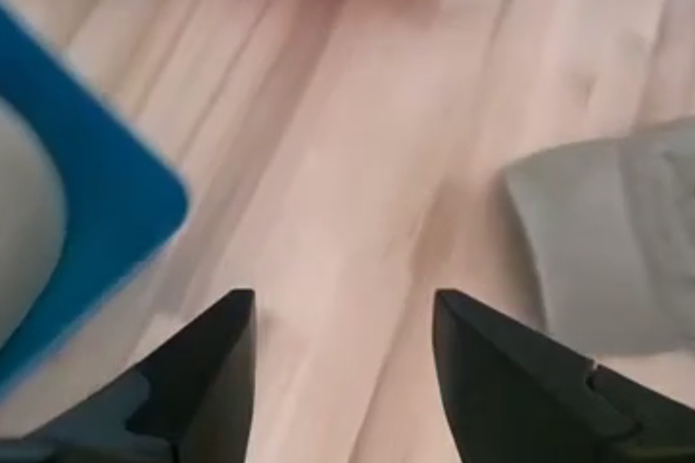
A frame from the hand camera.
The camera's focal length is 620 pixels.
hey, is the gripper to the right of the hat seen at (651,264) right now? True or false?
false
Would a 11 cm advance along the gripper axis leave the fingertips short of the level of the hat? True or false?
true
